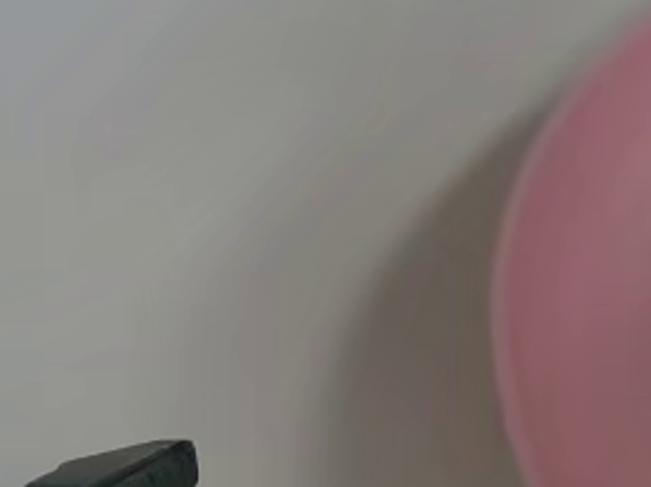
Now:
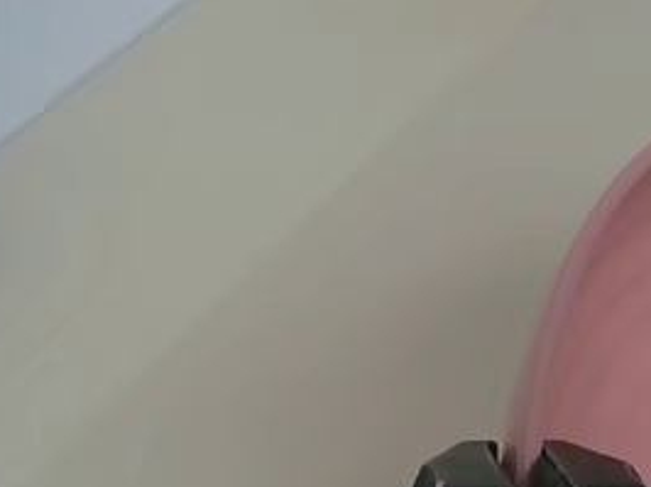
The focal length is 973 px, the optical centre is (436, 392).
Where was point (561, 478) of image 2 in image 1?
on the gripper
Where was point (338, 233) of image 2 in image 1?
out of view
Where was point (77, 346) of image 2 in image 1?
out of view
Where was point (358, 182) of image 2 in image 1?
out of view
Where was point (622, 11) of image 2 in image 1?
out of view
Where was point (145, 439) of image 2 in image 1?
out of view
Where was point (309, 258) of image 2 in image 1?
out of view
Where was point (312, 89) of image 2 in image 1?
out of view
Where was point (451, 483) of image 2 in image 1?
on the gripper
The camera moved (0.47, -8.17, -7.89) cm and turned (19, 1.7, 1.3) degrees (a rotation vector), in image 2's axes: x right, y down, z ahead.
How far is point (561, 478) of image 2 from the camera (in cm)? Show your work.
Match in image 1: it moves with the camera, so can't triangulate
Depth by eye ≈ 8.5 cm
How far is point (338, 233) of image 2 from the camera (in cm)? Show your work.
Match in image 1: out of view, so can't triangulate
Depth by eye ≈ 40.0 cm
